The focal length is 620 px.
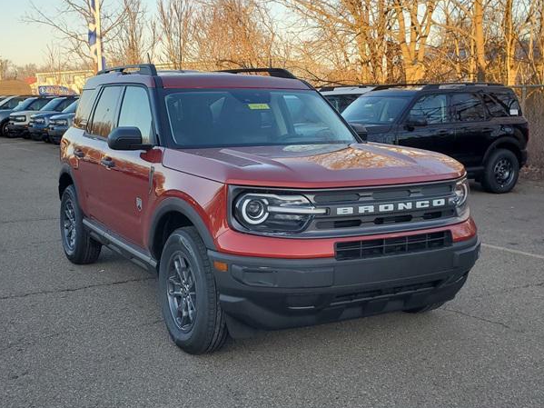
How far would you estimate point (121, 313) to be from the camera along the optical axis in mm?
4910

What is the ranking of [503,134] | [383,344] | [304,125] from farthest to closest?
1. [503,134]
2. [304,125]
3. [383,344]

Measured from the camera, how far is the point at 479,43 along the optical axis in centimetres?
1737

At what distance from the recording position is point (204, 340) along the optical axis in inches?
153

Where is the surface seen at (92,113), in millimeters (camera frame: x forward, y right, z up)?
(6104, -1768, 893)

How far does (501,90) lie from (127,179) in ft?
28.6

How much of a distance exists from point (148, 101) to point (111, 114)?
91 centimetres

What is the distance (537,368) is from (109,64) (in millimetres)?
28488

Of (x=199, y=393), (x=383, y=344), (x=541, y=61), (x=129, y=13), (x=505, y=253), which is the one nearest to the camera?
(x=199, y=393)

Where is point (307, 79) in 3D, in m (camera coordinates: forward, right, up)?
(19.84, 1.13, 3.98)

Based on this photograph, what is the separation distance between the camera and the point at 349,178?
143 inches

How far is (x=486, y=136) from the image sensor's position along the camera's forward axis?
434 inches

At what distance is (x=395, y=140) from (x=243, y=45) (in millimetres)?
14175

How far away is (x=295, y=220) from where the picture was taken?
3555 millimetres

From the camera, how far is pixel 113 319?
15.7 ft

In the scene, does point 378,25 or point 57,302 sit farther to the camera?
point 378,25

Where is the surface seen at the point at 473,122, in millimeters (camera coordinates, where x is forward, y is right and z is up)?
(10995, 3570, 1447)

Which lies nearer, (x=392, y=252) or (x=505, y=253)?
(x=392, y=252)

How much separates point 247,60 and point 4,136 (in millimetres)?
13738

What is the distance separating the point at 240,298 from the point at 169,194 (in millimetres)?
993

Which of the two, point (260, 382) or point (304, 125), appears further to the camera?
point (304, 125)

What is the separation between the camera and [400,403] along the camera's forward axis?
345 centimetres

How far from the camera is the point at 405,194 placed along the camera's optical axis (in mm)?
3789
